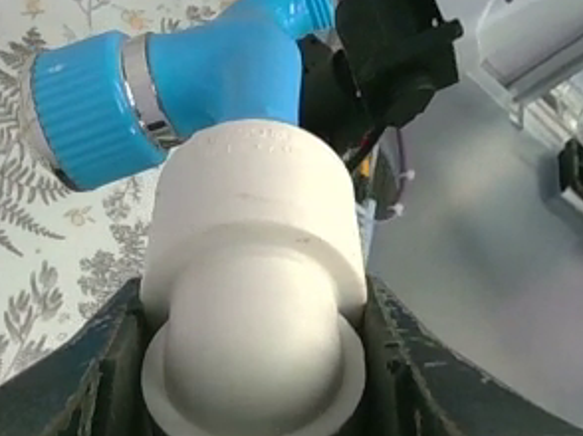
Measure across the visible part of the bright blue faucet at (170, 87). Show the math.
Real size ≈ 7.0 cm
Opposite edges: (26, 137), (296, 44)
Size in pixels = √((296 - 26)² + (137 - 44)²) = 286 px
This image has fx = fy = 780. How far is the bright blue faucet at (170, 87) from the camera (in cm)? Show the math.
Depth = focal length × real size / size in pixels = 780 × 7.0 / 286 = 19.1 cm
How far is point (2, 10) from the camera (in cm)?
47.9
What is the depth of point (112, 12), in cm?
53.9
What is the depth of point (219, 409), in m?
0.107
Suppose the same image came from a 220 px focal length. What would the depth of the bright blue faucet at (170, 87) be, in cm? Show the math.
Depth = focal length × real size / size in pixels = 220 × 7.0 / 286 = 5.4 cm
